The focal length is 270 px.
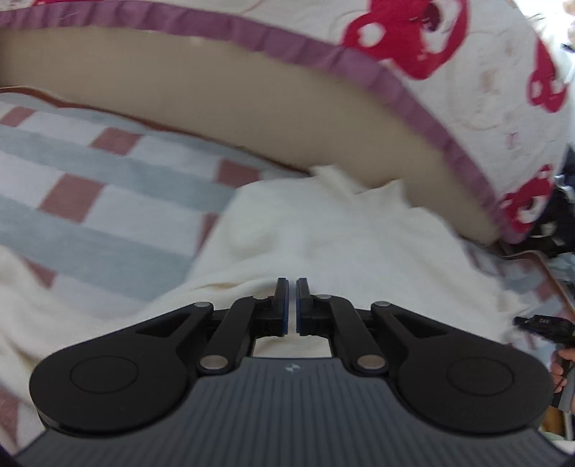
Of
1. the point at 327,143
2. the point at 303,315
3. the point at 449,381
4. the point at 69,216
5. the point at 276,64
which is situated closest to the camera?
the point at 449,381

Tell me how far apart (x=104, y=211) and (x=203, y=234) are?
0.422ft

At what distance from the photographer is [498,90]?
326 millimetres

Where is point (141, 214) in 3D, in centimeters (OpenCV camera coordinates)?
(-17.7, -1.9, 28.5)

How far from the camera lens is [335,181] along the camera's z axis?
444 millimetres

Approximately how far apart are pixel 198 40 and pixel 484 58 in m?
0.45

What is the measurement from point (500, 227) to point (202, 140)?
0.80m

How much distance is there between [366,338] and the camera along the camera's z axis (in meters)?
0.07

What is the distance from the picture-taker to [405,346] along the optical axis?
67 mm

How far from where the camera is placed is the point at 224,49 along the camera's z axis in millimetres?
305

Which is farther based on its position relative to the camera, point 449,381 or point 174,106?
point 174,106

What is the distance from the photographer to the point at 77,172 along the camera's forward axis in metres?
0.27

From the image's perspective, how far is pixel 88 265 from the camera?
0.702 ft

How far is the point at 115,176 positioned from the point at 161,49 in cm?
19.5

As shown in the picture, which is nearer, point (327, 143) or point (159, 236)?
point (159, 236)

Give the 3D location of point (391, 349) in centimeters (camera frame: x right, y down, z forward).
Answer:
(3.1, 3.7, 7.4)

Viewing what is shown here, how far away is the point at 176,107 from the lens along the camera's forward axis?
365 mm

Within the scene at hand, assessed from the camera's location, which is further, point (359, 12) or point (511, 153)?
point (511, 153)

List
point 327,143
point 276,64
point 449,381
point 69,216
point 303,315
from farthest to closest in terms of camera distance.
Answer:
1. point 327,143
2. point 276,64
3. point 69,216
4. point 303,315
5. point 449,381

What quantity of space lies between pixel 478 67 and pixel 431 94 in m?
0.12

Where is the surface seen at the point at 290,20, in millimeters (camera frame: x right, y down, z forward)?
(-1, -275, 274)

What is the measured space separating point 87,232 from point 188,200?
0.460 feet

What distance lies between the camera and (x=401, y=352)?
6.8cm
